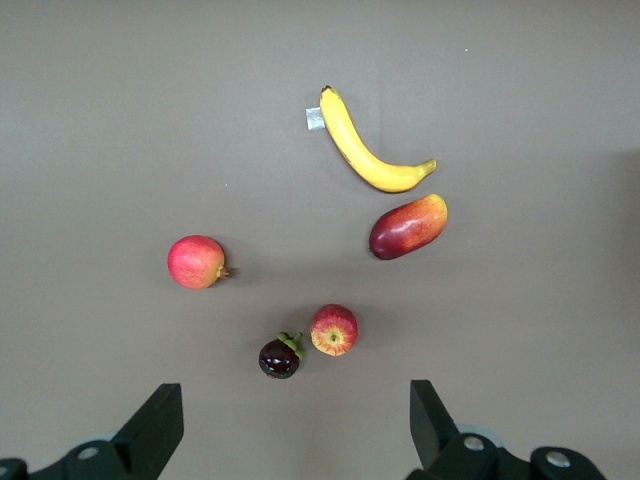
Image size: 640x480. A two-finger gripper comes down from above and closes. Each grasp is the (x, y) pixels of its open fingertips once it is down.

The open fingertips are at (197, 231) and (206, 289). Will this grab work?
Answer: Yes

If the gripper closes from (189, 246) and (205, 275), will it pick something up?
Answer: No

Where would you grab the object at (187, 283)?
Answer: [[179, 234], [214, 287]]

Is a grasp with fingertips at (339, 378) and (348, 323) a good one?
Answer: No

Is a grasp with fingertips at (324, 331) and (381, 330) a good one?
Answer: No

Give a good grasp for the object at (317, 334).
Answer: [[305, 326], [363, 327]]

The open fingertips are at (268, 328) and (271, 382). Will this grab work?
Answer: Yes

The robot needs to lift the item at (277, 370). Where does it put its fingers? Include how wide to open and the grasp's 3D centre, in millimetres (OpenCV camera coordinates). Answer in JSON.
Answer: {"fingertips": [[255, 346], [307, 361]], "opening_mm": 83, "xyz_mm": [-63, 168, 593]}

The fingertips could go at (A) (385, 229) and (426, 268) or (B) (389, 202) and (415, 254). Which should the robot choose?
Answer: B

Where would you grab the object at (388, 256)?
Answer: [[395, 200], [418, 252]]

